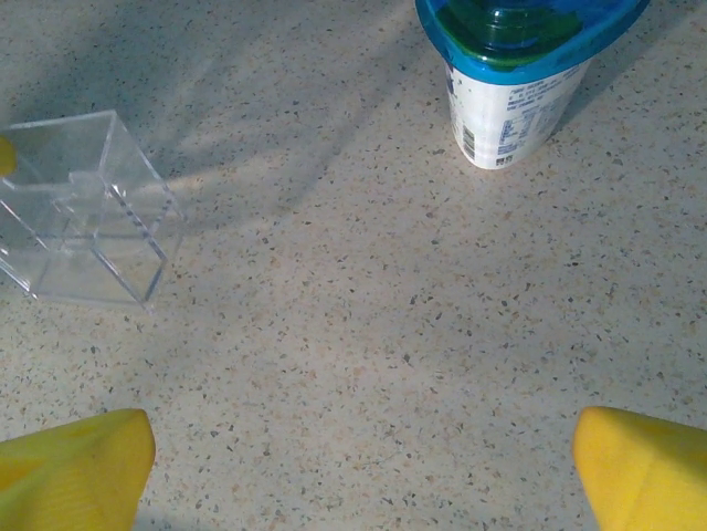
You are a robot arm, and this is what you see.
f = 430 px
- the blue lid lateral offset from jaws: 2 inches to the right
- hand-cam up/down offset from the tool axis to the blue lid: 3 inches up
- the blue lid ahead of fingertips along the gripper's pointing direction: 5 inches
